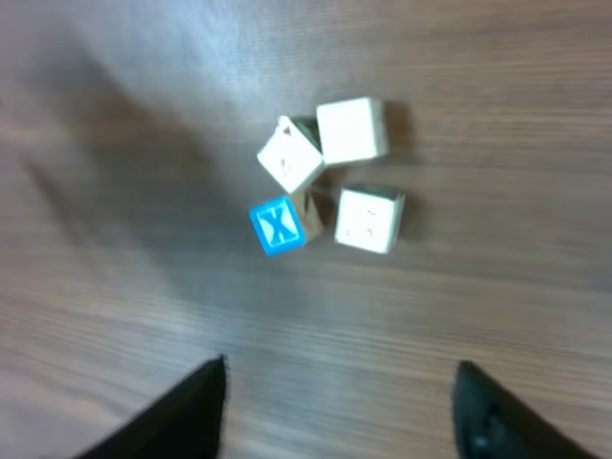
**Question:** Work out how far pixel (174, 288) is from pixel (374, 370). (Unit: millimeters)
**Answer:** Around 161 millimeters.

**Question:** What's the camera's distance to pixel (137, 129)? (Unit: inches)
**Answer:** Around 11.7 inches.

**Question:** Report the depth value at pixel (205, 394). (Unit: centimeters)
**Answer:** Around 8.1 centimeters.

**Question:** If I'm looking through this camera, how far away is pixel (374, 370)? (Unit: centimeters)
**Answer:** Around 27.5 centimeters.

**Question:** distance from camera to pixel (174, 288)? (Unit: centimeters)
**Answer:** Around 32.3 centimeters.

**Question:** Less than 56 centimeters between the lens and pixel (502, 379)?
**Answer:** Yes.

